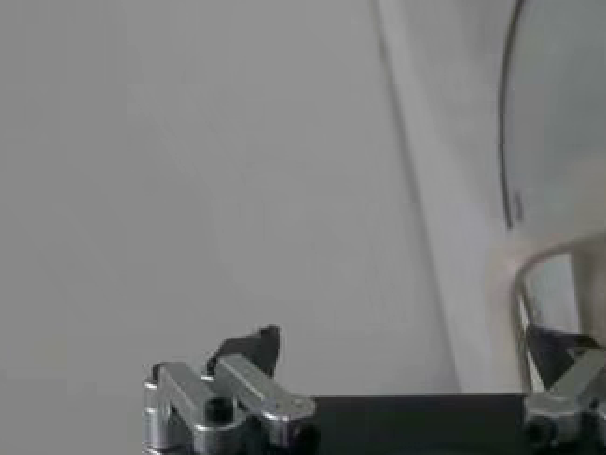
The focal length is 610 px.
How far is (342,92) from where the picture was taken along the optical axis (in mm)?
550

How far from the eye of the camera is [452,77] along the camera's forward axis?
0.38 m

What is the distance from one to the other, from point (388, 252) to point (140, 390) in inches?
10.22

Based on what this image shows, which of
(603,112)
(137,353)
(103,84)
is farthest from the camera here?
(137,353)

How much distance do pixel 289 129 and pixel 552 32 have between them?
0.33 meters

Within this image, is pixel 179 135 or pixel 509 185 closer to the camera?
pixel 509 185

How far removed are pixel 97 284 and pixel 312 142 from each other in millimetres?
227

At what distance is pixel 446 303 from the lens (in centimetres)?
56.3

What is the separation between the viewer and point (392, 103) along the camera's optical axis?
21.76 inches

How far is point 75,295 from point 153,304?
0.219 ft

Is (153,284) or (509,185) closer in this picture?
(509,185)

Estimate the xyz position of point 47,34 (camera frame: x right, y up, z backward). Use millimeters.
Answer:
(-211, 161, -526)

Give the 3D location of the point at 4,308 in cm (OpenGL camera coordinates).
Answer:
(-25.6, -6.9, -56.4)

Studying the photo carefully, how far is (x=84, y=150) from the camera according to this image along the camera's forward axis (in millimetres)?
545

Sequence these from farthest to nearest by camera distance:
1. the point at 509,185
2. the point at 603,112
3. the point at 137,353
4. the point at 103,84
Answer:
1. the point at 137,353
2. the point at 103,84
3. the point at 509,185
4. the point at 603,112

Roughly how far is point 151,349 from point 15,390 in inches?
4.75

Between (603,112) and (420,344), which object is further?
(420,344)

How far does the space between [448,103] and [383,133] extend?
0.16m

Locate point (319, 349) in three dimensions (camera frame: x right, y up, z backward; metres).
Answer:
(0.018, -0.115, -0.591)

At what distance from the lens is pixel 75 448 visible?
1.935 feet

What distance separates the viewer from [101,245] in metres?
0.56

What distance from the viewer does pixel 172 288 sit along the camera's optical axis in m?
0.57

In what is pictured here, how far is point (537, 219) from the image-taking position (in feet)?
0.99
